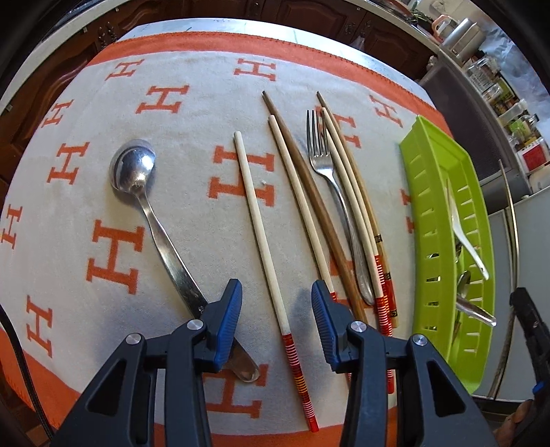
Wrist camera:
Q: Is the spot at (253, 290) or the fork seen at (324, 164) the nearer one?
A: spot at (253, 290)
Q: Tell me how far into the scene the red handle seen at (294, 361) sits, measured from the camera. Measure in millimeters. Roughly is fine.
A: 119
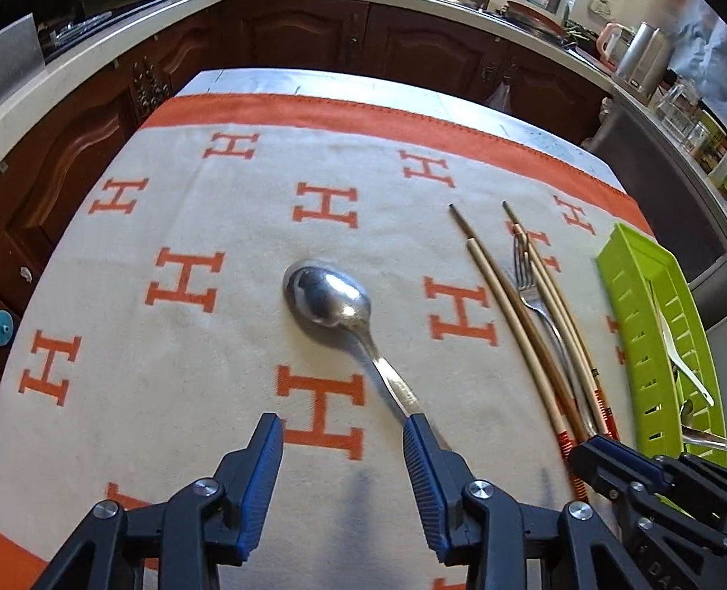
Q: Is the spot at (565, 362) or the white cloth seen at (172, 378) the nearer one?
A: white cloth seen at (172, 378)
Q: Tell me how far into the scene the spot at (281, 81) sits, measured from the camera. Measure in millimeters. Roughly is fine.
A: 372
